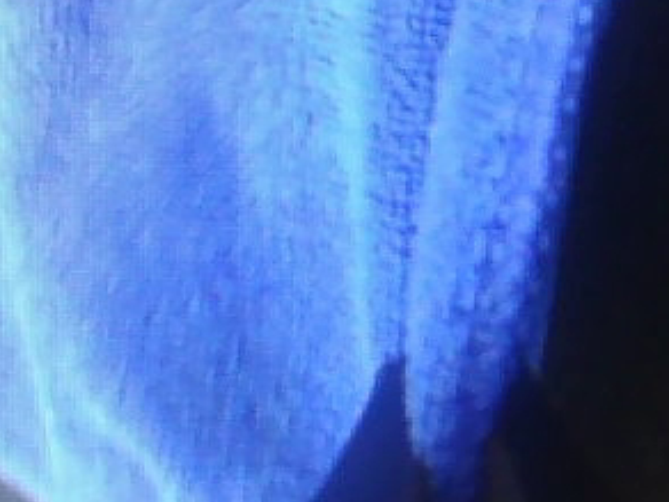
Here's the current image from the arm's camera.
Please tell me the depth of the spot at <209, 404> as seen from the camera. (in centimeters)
around 14.8 centimeters
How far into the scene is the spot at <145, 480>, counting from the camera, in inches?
around 6.2 inches
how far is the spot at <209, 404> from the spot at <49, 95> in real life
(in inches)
around 1.7 inches
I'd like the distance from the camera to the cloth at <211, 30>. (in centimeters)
around 13.2 centimeters
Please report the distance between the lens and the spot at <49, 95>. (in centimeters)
around 14.6 centimeters
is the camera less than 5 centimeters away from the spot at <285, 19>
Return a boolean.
false
